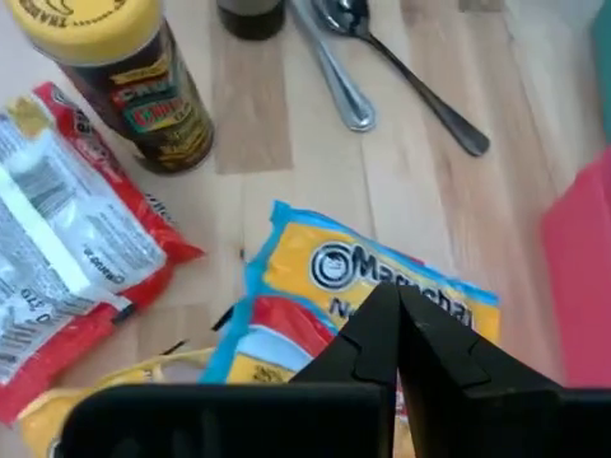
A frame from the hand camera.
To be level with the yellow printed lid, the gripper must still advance 63 mm.
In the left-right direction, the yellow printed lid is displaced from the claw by 105 mm to the left.
